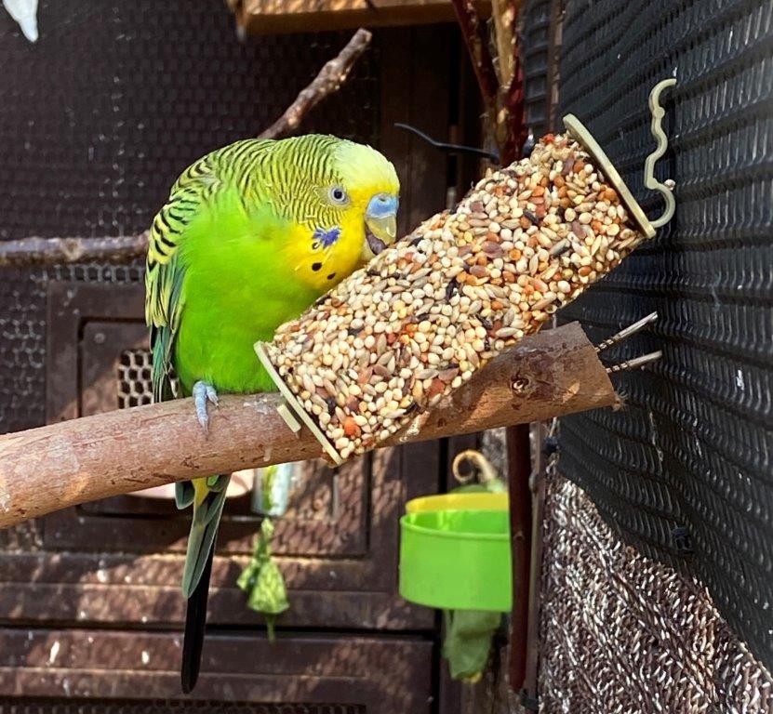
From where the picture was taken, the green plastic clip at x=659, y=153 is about 18.5 in away.
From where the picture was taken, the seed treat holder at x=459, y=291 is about 18.3 in away.
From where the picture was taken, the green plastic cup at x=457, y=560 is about 27.4 in away.
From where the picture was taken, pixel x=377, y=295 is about 18.7 in away.
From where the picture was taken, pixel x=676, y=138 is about 18.8 in away.
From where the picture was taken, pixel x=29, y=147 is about 32.3 in away.
